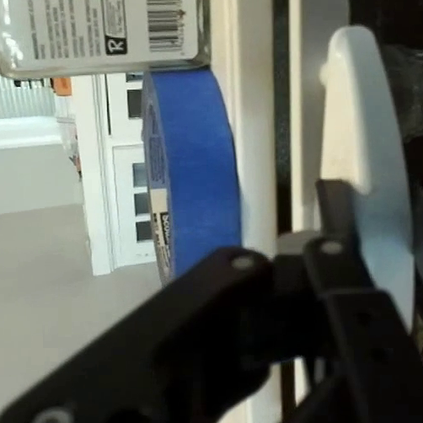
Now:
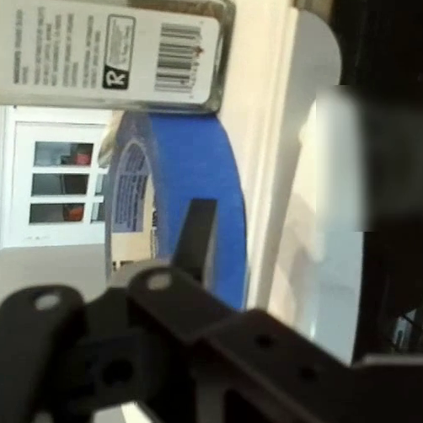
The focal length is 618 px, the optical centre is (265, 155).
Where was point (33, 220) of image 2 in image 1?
[140, 238]
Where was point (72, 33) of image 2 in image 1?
[74, 12]
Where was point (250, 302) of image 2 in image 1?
[248, 217]
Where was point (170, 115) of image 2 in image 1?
[168, 72]
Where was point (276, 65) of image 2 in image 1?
[235, 9]
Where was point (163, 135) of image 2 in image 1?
[163, 88]
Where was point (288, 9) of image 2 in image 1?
out of view
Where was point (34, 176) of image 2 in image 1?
[136, 196]
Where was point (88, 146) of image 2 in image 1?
hidden
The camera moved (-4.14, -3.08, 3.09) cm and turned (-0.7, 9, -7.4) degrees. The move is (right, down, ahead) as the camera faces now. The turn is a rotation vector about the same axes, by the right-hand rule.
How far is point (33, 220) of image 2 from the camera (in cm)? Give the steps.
Match in image 1: (140, 238)
Lens distortion: small
Without the rotation = (140, 238) rotated by (0.7, -9, 7.4) degrees = (25, 210)
Disparity in y = 210 - 220 = -10 px
Pixels from centre = 210 - 155 = 55 px
Depth = (focal length * move down - pixels from centre * move ahead) / disparity = (618 * (-3.08) - 55 * 3.09) / (-10) = (-1903.44 - 169.95) / (-10) = -2073.39 / (-10) = 207.3 cm
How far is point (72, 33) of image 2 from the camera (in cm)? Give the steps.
Match in image 1: (74, 12)
Lens distortion: small
Without the rotation = (74, 12) rotated by (0.7, -9, 7.4) degrees = (-17, -37)
Disparity in x = -17 - 72 = -89 px
Pixels from centre = -17 - 265 = -282 px
Depth = (focal length * move right - pixels from centre * move ahead) / disparity = (618 * (-4.14) - (-282) * 3.09) / (-89) = (-2558.52 - (-871.38)) / (-89) = -1687.14 / (-89) = 19.0 cm
